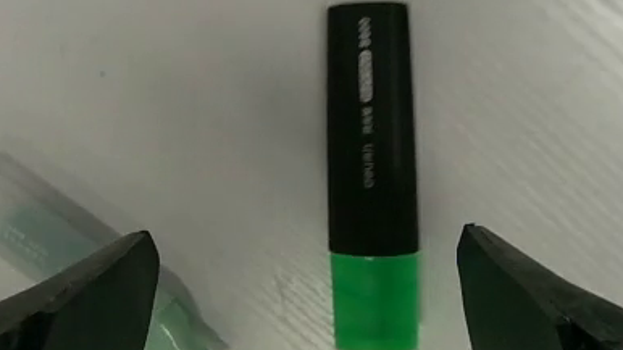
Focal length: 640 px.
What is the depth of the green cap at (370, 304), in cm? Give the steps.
Physical size ≈ 2.5 cm
Edges: (334, 304), (418, 304)
Apparent size = 418 - 334 = 84 px
Depth = focal length · physical size / apparent size = 640 · 2.5 / 84 = 19.0 cm
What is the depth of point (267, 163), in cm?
20.0
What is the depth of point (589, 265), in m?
0.192
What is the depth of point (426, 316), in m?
0.202
